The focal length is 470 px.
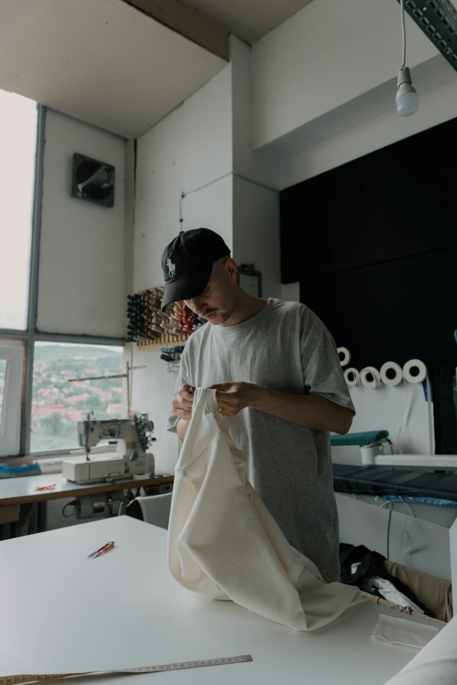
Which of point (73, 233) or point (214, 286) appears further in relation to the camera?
point (73, 233)

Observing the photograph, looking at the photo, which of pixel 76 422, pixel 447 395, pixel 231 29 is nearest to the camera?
pixel 447 395

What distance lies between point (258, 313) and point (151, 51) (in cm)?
272

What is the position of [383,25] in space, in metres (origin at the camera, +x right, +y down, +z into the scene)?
(0.86, -1.77, 2.63)

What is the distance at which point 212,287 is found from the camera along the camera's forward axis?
4.49ft

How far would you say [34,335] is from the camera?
12.3ft

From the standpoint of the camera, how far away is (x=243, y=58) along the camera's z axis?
3.46 m

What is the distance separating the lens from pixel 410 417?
105 inches

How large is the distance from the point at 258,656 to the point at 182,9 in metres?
3.62

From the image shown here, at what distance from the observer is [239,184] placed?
10.8 feet

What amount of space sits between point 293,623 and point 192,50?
349 cm

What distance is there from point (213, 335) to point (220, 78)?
8.85 ft

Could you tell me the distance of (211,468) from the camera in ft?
3.35

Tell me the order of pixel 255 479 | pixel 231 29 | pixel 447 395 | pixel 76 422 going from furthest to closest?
pixel 76 422 > pixel 231 29 > pixel 447 395 > pixel 255 479

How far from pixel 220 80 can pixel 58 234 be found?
1.78 metres

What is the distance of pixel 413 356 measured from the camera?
2.63 meters

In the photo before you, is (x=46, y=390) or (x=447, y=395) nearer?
(x=447, y=395)

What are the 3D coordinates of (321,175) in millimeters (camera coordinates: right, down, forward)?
(637, -1139, 3219)

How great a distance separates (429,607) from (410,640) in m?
1.68

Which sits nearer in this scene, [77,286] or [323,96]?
[323,96]

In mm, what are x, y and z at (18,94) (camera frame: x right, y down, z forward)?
(-1714, -2019, 3844)

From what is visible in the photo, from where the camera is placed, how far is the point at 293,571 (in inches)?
38.2

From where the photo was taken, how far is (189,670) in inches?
30.6
